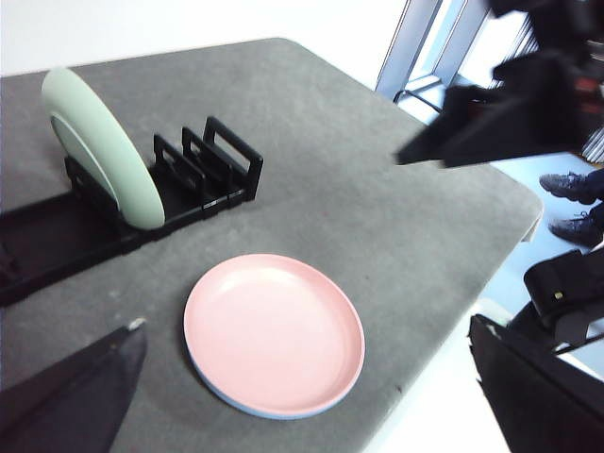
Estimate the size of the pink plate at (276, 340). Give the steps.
Actual span ≈ 19.8 cm
Edges: (185, 336), (363, 336)
Span in the image = 363 − 185 = 178 px
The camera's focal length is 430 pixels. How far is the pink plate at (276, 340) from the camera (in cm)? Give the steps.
Depth = focal length × actual span / span in the image = 430 × 19.8 / 178 = 47.8 cm
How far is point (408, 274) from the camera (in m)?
0.634
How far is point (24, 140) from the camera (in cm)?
61.8
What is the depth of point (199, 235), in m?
0.579
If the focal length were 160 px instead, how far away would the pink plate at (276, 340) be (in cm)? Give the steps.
Depth = focal length × actual span / span in the image = 160 × 19.8 / 178 = 17.8 cm
